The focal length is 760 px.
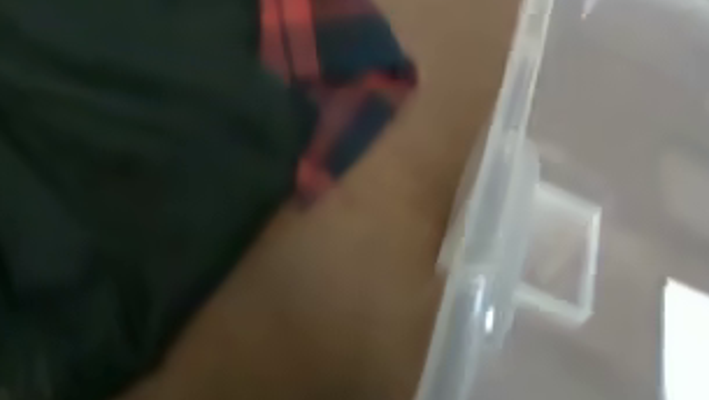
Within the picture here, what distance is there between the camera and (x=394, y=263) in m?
0.350

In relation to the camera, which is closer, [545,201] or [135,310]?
[135,310]

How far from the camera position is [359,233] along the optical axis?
35.5 cm

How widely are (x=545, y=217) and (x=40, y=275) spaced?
23.9 centimetres

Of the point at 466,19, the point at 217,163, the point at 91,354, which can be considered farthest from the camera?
the point at 466,19

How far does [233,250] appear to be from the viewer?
31.3cm

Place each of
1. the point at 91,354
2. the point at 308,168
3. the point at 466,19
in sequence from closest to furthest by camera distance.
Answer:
1. the point at 91,354
2. the point at 308,168
3. the point at 466,19

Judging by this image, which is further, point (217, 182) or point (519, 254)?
point (519, 254)

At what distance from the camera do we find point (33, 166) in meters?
0.283

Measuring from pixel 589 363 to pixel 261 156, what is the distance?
6.85 inches

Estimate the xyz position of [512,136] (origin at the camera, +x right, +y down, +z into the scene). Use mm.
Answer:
(48, -19, 225)

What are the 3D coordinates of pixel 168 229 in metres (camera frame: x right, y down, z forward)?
(-0.071, 0.011, 0.295)

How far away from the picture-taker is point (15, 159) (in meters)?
0.278

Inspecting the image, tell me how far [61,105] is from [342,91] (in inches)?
4.98

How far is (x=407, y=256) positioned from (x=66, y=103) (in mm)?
161

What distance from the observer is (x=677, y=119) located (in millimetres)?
342

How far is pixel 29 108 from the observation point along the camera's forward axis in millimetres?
292

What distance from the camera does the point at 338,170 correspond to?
0.372 metres

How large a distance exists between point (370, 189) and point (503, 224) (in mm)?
166

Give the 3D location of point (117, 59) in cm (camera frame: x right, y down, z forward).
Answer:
(-9.4, -5.6, 30.1)

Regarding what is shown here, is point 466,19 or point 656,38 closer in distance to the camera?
point 656,38

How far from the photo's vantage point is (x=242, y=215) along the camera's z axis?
31.2 centimetres

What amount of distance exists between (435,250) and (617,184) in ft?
0.340
